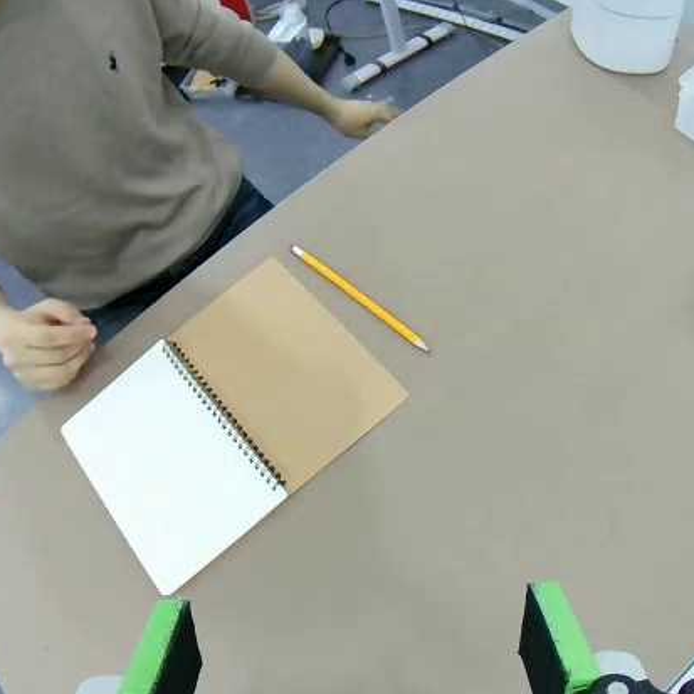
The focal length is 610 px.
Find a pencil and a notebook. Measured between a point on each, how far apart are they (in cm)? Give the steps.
Pencil: pixel (301, 256), depth ≈ 59.6 cm
Notebook: pixel (239, 407), depth ≈ 55.9 cm
Offset across the image ≈ 16.2 cm
Depth offset = 59.6 − 55.9 = 3.7 cm
Distance = √(offset across the image² + depth offset²) = √(16.2² + 3.7²) = 16.6 cm
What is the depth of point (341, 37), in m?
1.97
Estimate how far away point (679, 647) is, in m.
0.40
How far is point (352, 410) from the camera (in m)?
0.54
